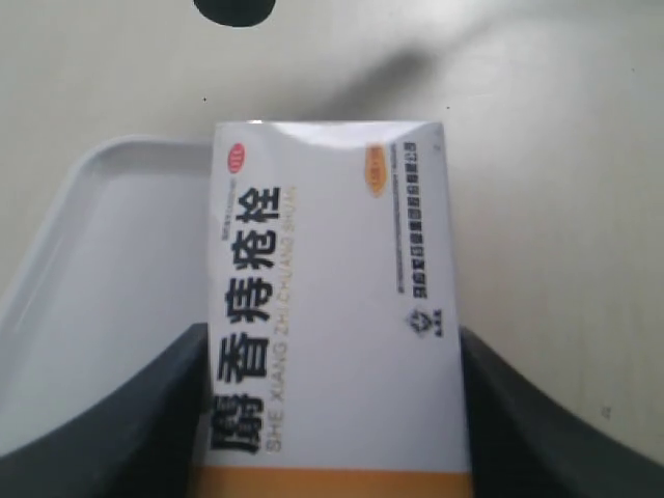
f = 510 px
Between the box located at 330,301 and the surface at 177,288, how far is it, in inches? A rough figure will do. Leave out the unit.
6
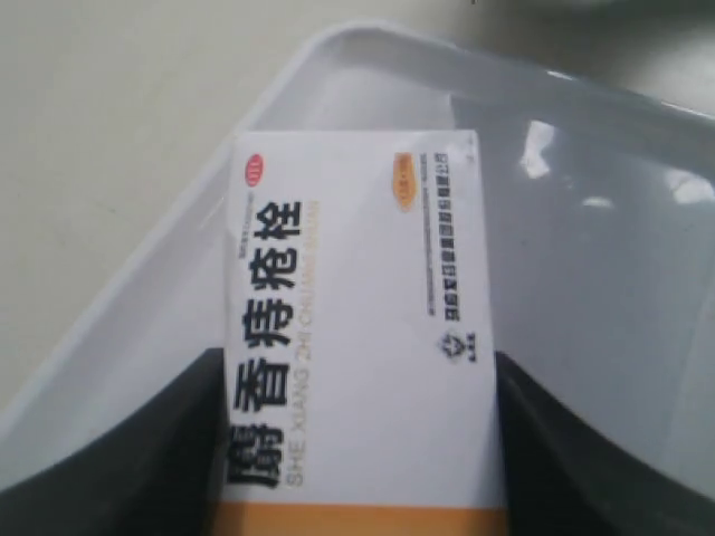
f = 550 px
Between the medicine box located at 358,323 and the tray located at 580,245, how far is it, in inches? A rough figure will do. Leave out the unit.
5
